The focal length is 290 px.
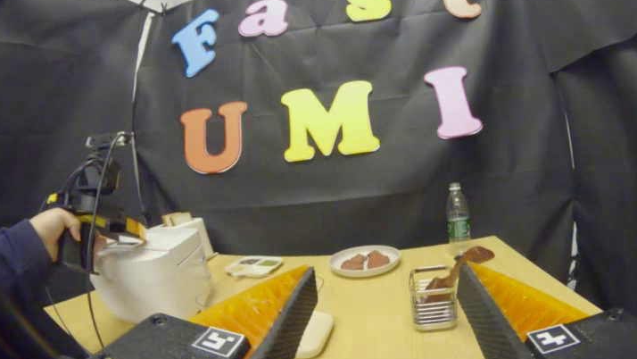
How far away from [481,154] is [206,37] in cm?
125.8

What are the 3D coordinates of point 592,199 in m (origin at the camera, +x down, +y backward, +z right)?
(0.112, -0.660, 0.953)

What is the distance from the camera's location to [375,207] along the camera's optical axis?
3.255 feet

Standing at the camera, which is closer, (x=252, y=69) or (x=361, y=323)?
(x=361, y=323)

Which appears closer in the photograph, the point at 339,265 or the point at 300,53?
the point at 339,265

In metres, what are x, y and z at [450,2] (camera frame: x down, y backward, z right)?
(-0.859, -0.895, 0.517)

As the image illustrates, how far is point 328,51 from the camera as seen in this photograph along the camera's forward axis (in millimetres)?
1030

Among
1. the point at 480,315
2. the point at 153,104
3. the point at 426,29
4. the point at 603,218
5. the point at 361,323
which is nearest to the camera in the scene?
the point at 480,315

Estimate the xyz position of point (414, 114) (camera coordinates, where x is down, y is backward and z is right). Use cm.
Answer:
(-26.2, -95.0, 33.7)

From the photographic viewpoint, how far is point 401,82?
0.968m

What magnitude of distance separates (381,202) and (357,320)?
560 mm

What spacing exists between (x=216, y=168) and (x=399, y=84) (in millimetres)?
784

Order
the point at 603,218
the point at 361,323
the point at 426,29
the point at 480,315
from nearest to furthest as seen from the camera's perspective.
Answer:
the point at 480,315 → the point at 361,323 → the point at 603,218 → the point at 426,29

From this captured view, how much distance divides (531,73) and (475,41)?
269 millimetres

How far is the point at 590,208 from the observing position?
67.8 cm

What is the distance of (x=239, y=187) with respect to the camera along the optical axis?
1065 millimetres

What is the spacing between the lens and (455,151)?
91.1cm

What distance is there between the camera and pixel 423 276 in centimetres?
49.5

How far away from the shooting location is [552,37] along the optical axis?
2.234ft

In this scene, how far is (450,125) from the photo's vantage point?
0.909 metres

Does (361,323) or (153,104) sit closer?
(361,323)

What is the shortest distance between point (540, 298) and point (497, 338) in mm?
30

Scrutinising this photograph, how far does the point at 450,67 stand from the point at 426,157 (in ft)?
1.332
